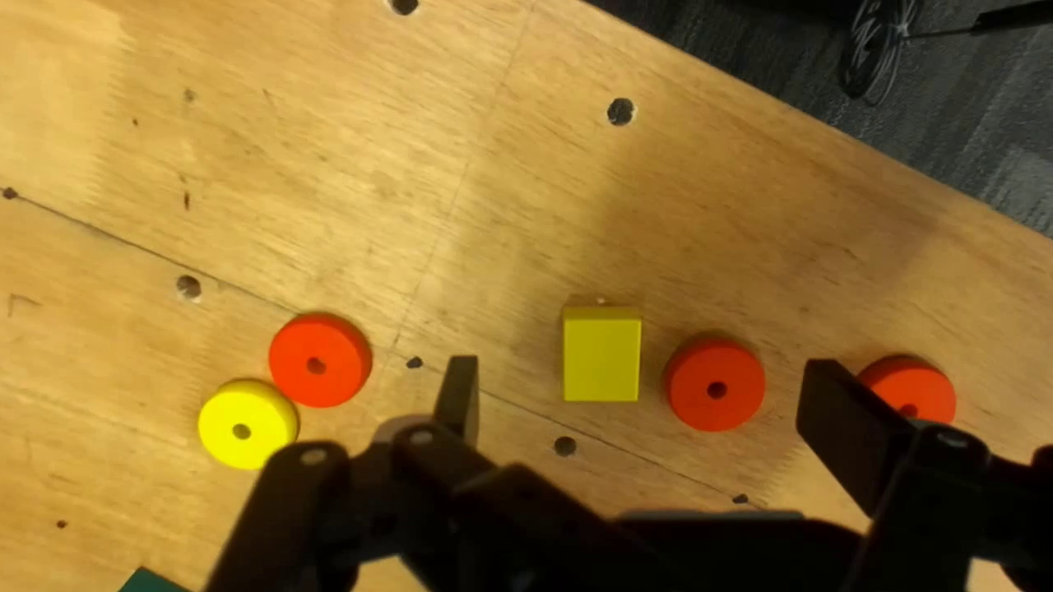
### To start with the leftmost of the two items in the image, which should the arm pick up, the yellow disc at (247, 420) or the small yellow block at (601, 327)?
the yellow disc

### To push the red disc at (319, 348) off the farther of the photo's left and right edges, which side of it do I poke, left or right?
left

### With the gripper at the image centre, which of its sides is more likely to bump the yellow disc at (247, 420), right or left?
left

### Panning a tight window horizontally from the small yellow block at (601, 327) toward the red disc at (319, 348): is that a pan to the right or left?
left

